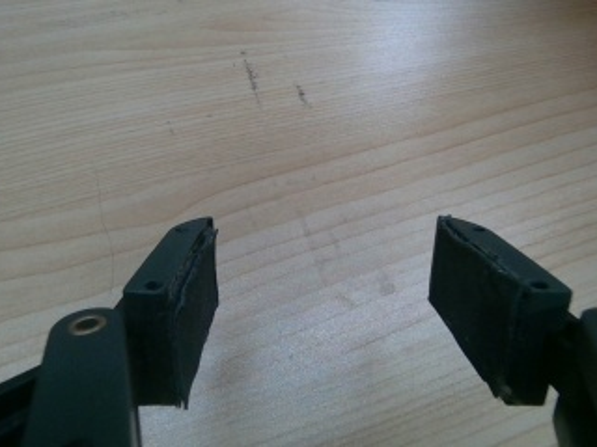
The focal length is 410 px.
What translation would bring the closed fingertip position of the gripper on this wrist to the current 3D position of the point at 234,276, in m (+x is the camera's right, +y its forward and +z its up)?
(-0.029, 0.034, -0.012)

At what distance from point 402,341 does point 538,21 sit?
0.207 m

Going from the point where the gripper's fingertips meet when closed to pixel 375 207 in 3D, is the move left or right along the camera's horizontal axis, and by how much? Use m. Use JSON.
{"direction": "right", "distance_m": 0.026}

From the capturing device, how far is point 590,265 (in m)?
0.157

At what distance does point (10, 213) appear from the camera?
156mm

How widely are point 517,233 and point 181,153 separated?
142 mm

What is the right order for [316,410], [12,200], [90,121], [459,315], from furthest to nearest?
[90,121]
[12,200]
[316,410]
[459,315]

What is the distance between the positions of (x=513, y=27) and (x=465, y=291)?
207 millimetres

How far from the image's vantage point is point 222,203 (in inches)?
6.43

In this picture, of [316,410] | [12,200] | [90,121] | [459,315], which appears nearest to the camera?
[459,315]

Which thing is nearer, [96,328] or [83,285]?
[96,328]

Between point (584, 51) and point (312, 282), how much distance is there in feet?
0.659

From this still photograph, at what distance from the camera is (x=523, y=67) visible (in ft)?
0.697

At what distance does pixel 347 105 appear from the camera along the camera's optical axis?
0.635ft

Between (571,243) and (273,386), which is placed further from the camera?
(571,243)

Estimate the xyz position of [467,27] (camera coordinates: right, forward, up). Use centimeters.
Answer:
(9.4, 22.8, 11.0)

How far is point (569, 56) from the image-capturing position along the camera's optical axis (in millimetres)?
219

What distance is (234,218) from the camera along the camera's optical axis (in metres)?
0.160

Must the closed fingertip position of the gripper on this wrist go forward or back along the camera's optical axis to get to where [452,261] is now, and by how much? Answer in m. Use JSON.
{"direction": "back", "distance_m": 0.021}

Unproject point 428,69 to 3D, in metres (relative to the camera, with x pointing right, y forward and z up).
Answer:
(0.066, 0.209, 0.079)

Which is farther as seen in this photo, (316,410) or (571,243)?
(571,243)

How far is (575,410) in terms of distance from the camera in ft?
0.217

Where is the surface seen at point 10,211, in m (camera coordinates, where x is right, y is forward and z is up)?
(-0.115, 0.156, 0.005)

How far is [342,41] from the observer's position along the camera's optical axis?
21.7 centimetres

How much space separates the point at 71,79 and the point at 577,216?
0.236m

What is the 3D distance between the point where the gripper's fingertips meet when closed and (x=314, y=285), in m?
0.037

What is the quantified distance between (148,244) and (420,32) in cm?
18.2
